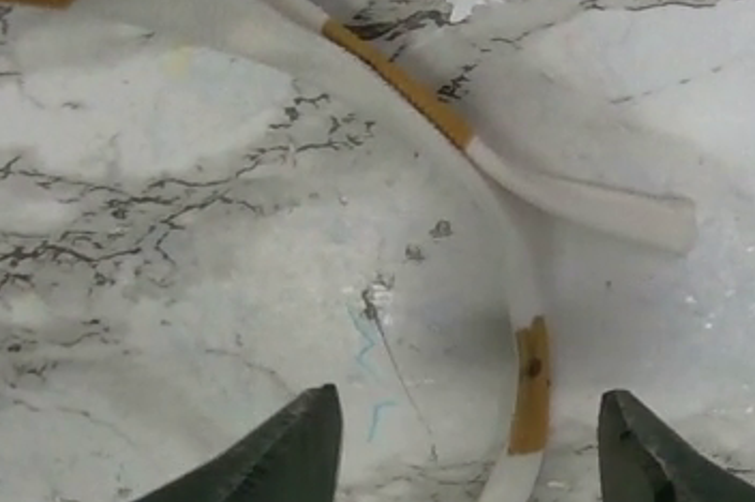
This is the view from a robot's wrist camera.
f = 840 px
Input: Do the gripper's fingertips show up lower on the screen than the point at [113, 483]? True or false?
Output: false
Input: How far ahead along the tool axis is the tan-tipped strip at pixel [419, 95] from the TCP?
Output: 5.2 cm
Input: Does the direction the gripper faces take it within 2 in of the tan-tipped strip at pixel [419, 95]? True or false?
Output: true
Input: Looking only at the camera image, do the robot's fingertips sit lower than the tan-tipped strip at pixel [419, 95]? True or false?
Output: true
